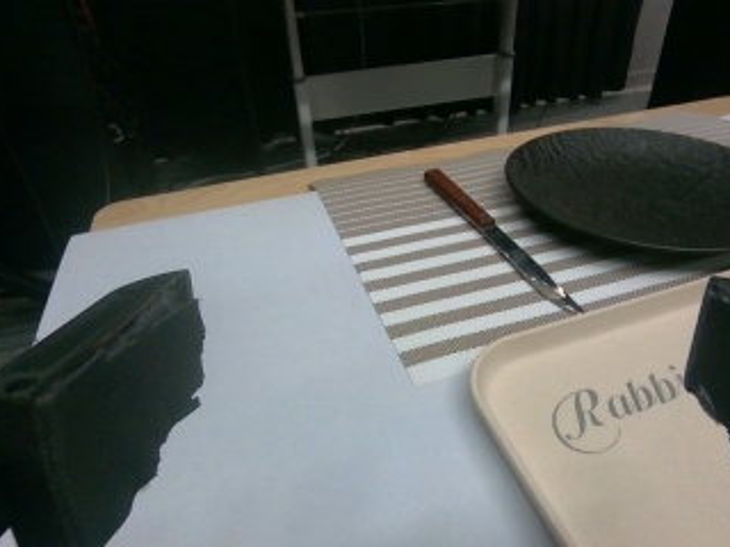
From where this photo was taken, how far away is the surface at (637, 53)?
About 95.2 in
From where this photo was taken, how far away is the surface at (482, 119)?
About 91.2 in
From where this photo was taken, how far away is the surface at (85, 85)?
About 51.1 in
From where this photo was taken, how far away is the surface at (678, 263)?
About 12.1 in
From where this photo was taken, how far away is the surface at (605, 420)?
About 8.5 in
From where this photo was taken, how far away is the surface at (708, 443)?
About 8.0 in
